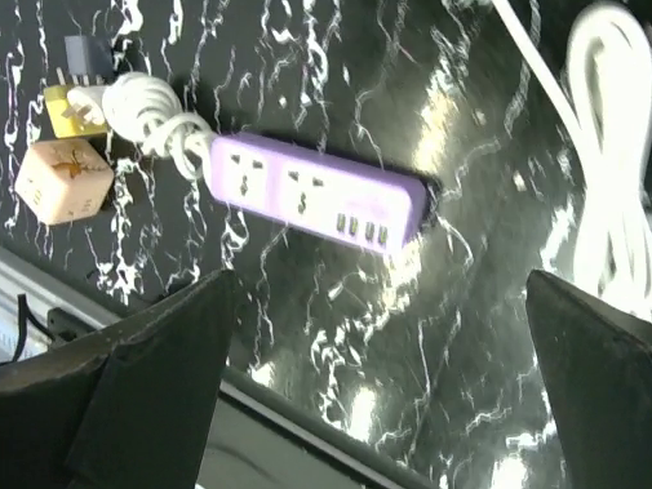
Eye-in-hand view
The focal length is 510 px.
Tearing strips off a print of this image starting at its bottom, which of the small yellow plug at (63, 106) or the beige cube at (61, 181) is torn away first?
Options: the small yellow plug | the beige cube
the beige cube

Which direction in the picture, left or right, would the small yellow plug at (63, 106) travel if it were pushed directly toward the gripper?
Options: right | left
right

